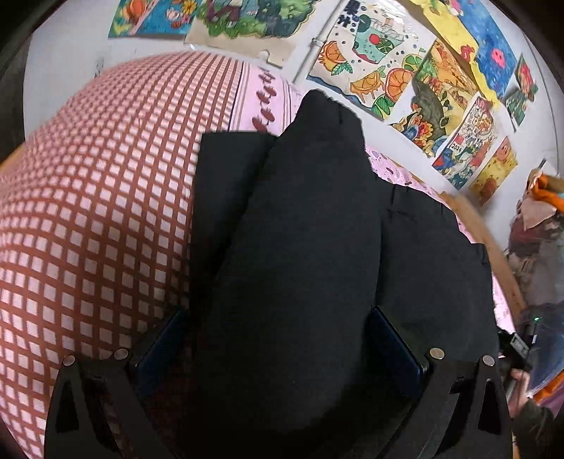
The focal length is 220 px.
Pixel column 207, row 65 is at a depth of 16.8 cm.
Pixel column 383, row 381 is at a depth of 7.6 cm.
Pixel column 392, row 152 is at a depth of 57.9 cm.
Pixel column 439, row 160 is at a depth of 58.6 cm.
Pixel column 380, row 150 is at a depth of 57.6 cm.
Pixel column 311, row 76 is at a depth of 41.1 cm.
